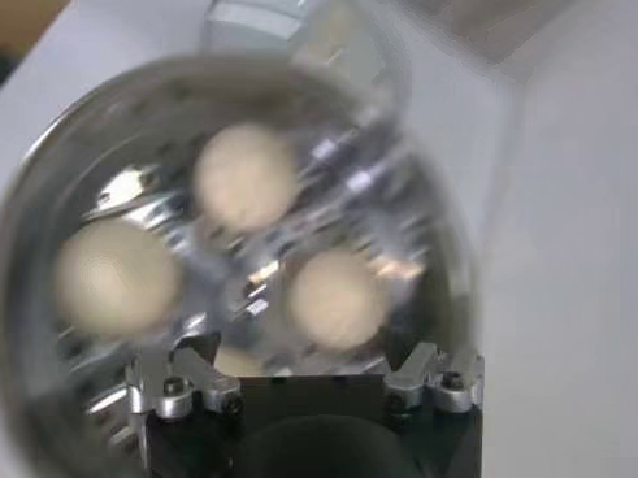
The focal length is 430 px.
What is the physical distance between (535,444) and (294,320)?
44.7 centimetres

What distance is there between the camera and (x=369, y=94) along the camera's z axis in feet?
1.984

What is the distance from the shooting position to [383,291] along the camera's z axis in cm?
32.3

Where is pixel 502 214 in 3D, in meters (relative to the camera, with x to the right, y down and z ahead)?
(0.267, -0.035, 0.646)

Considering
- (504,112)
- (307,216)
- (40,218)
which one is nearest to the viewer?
(40,218)

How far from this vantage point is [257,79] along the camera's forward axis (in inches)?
11.32

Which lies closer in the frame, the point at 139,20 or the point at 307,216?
the point at 307,216

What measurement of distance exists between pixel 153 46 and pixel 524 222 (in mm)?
559

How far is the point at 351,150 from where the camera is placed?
32.5 cm

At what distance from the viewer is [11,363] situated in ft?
0.671

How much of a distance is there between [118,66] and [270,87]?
0.889 ft

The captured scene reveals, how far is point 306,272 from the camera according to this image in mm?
302

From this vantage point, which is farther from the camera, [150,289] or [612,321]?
[612,321]

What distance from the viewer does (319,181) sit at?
328mm

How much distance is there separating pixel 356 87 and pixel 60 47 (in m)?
0.364

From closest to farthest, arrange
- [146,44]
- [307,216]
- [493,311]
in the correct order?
[307,216] → [146,44] → [493,311]

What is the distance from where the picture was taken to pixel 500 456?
53.7 cm

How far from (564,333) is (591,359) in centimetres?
5.7

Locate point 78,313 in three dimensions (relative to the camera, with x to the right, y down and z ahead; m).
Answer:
(-0.139, 0.043, 0.236)

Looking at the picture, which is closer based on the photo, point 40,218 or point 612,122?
point 40,218

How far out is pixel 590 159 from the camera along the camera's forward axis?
0.718 meters

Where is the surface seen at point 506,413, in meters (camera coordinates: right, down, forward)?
(0.238, 0.223, 0.556)

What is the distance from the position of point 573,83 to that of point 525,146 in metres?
0.146
